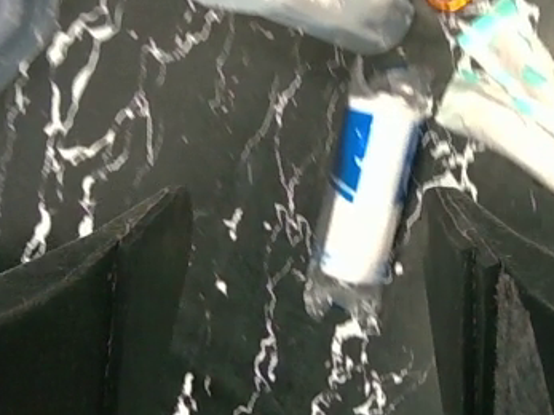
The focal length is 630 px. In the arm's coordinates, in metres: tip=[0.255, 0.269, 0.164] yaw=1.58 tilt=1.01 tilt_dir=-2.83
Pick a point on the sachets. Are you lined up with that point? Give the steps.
Sachets: pixel (546, 122)
Spot straight below the gripper: (452, 181)
Error right in the image: about 0.042 m
Error up in the image: about 0.027 m
Image right, in the arm's axes = (cos(yaw), sin(yaw)) = (cos(1.58), sin(1.58)) = (-0.009, 1.000)
Image up, in the arm's axes = (-sin(yaw), cos(yaw)) = (-1.000, -0.009)
Move = error right * image right + error up * image up = 0.042 * (-0.009, 1.000) + 0.027 * (-1.000, -0.009) = (-0.027, 0.042) m
Target = tip + move = (0.255, 0.269) + (-0.027, 0.042) = (0.228, 0.311) m
Length of the move = sqrt((-0.027)^2 + 0.042^2) = 0.050 m
Lined up (within 0.02 m)? 0.050 >= 0.02, so no
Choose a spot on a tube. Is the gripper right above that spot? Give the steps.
Tube: pixel (368, 179)
Spot straight below the gripper: (452, 181)
Error right in the image: about -0.029 m
Error up in the image: about 0.002 m
Image right, in the arm's axes = (cos(yaw), sin(yaw)) = (cos(1.58), sin(1.58)) = (-0.009, 1.000)
Image up, in the arm's axes = (-sin(yaw), cos(yaw)) = (-1.000, -0.009)
Move = error right * image right + error up * image up = -0.029 * (-0.009, 1.000) + 0.002 * (-1.000, -0.009) = (-0.002, -0.029) m
Target = tip + move = (0.255, 0.269) + (-0.002, -0.029) = (0.253, 0.240) m
Length of the move = sqrt((-0.002)^2 + (-0.029)^2) = 0.029 m
Lined up (within 0.02 m)? 0.029 >= 0.02, so no
